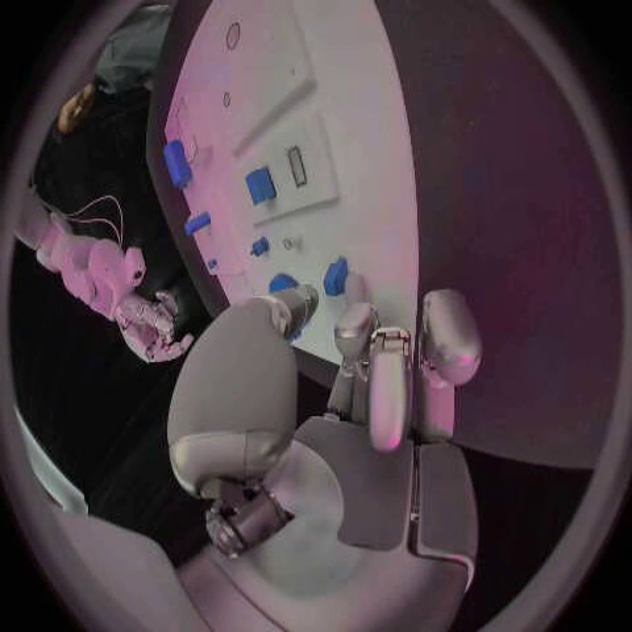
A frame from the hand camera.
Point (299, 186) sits 12.3 centimeters from the camera.
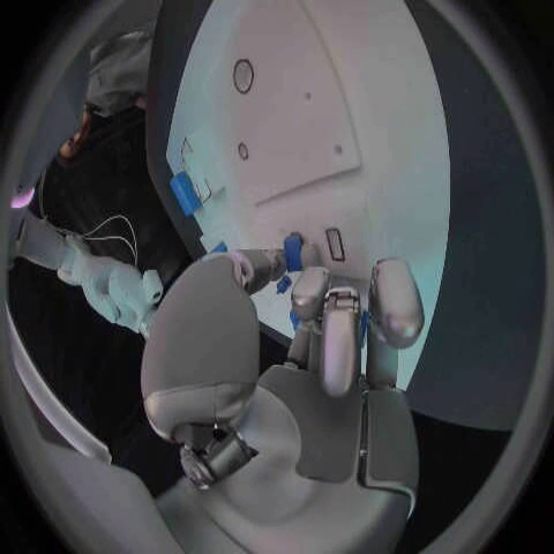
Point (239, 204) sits 17.5 centimeters from the camera.
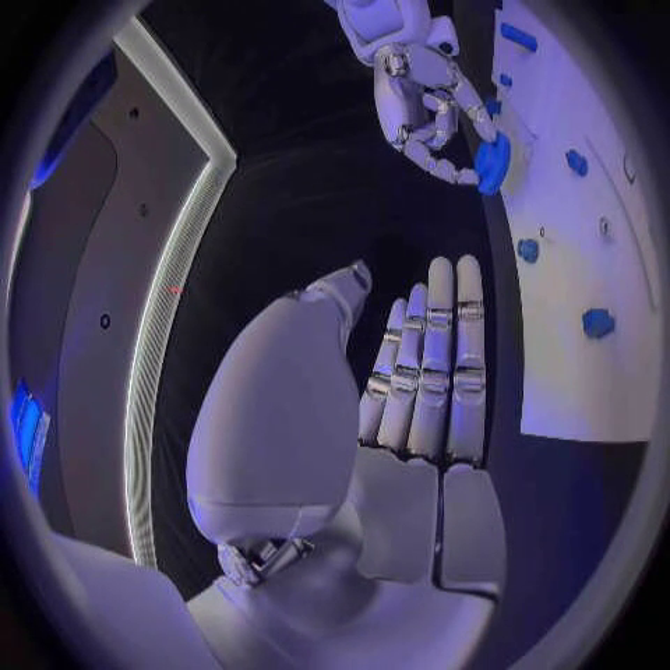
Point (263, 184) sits 93.4 centimeters from the camera.
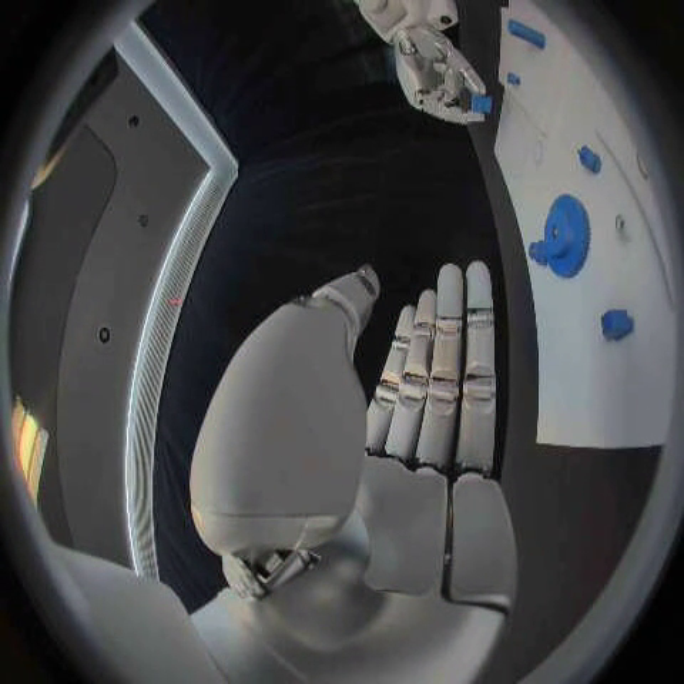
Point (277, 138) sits 110.1 centimeters from the camera.
